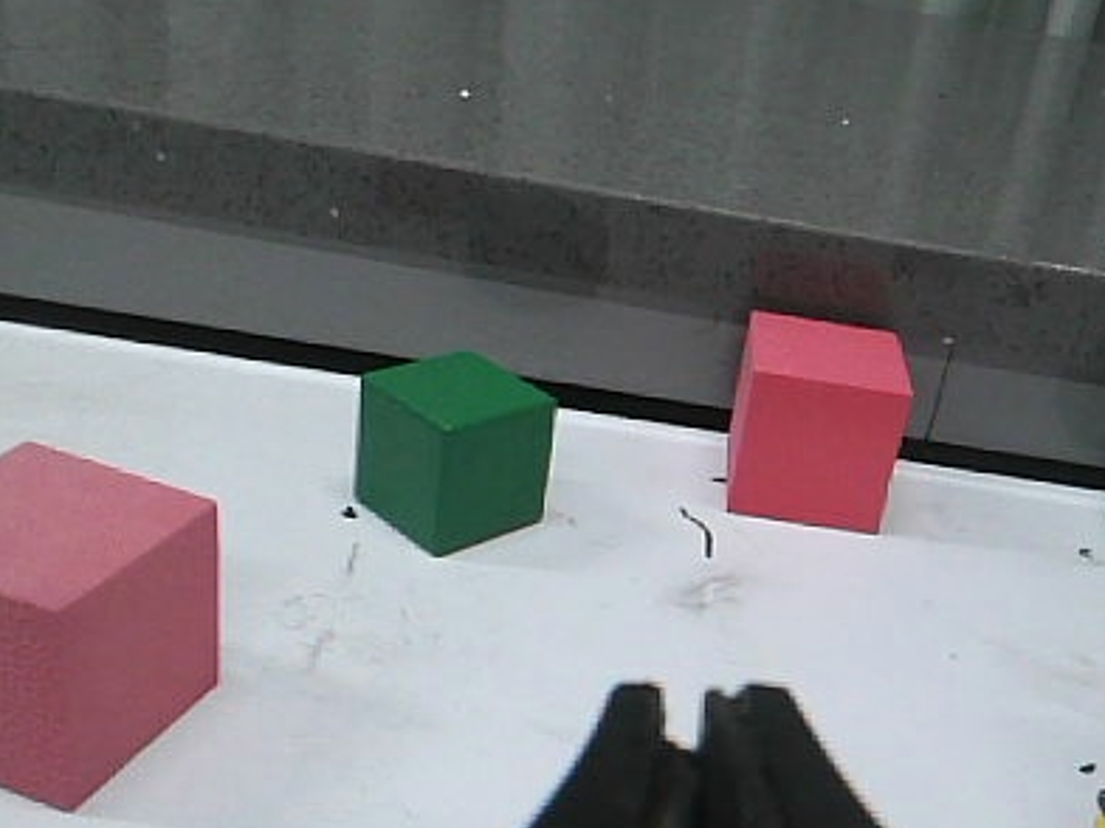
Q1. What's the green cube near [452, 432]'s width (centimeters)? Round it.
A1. around 6 centimeters

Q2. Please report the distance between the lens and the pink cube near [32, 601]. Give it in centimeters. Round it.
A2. around 31 centimeters

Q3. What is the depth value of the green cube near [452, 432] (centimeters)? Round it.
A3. around 44 centimeters

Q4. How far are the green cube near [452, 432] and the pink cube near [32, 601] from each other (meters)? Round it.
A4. around 0.15 meters

